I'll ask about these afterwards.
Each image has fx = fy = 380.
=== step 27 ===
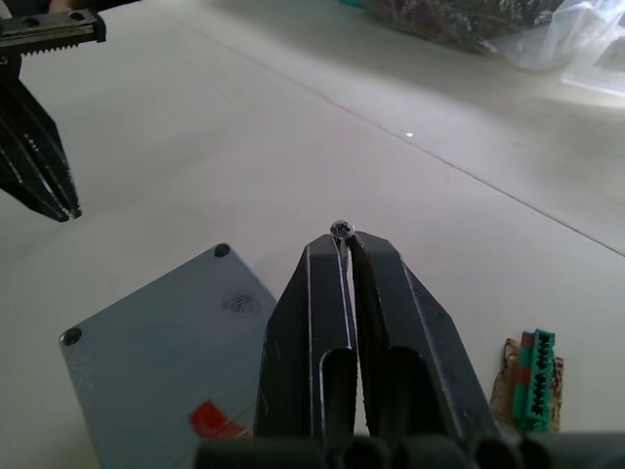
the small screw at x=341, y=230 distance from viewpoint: 9.8 cm.
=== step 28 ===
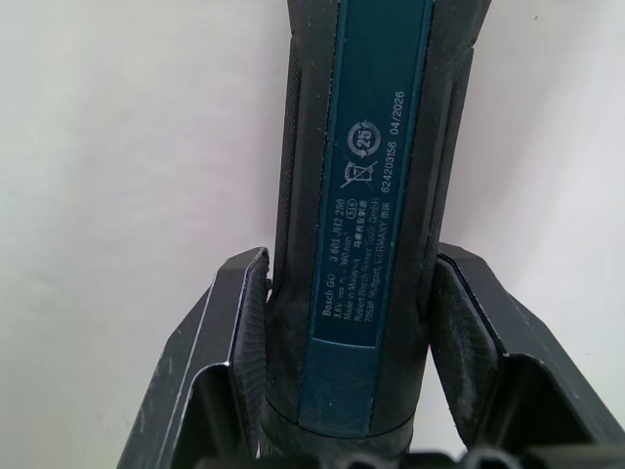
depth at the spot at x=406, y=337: 7.9 cm.
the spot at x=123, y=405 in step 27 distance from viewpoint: 12.6 cm.
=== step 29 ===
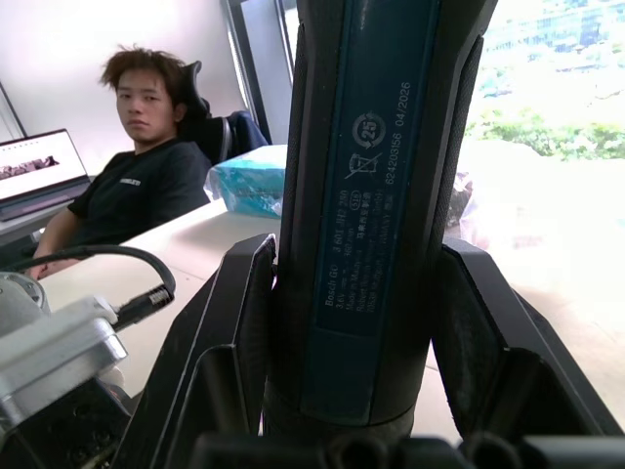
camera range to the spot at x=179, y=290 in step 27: 15.7 cm.
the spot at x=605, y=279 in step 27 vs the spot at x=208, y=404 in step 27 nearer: The spot at x=208, y=404 in step 27.
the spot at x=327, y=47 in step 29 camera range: 6.4 cm.
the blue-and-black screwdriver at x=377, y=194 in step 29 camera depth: 6.7 cm.
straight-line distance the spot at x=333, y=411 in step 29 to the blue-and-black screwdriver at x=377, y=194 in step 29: 4.7 cm.
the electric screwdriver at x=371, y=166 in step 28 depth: 6.8 cm.
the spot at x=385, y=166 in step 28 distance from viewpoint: 6.8 cm.
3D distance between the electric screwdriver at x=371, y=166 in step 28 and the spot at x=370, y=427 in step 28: 5.8 cm.
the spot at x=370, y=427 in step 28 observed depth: 8.5 cm.
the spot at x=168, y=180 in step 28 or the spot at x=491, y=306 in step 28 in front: The spot at x=491, y=306 in step 28.
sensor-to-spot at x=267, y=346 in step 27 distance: 6.4 cm.
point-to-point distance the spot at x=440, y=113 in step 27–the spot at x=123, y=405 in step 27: 32.7 cm.
